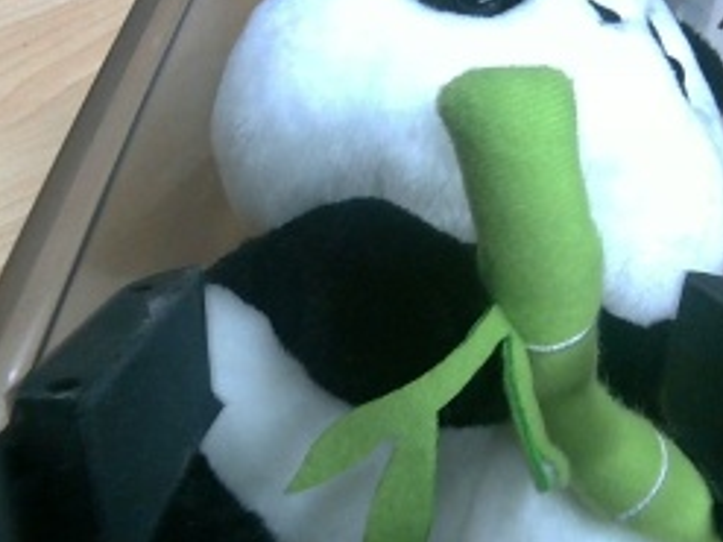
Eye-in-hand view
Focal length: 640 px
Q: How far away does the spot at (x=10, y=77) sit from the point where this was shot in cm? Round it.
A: 27
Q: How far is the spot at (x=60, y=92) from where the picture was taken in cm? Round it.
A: 27
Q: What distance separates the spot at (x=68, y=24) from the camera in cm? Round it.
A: 29
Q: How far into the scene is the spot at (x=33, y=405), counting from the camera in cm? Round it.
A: 6
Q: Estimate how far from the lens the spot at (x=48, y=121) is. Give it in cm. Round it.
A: 26
